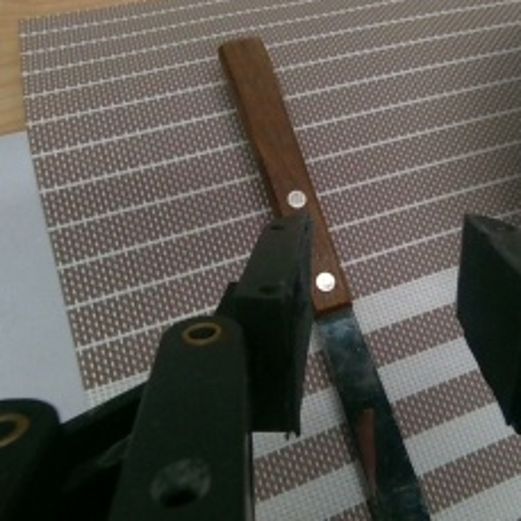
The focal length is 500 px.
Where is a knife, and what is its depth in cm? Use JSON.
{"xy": [394, 497], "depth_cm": 14.5}
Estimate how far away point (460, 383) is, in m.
0.159
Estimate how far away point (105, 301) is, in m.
0.149
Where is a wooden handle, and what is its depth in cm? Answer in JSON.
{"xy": [244, 58], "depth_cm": 16.7}
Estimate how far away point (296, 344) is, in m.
0.083
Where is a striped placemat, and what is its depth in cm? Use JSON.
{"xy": [399, 48], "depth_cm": 19.2}
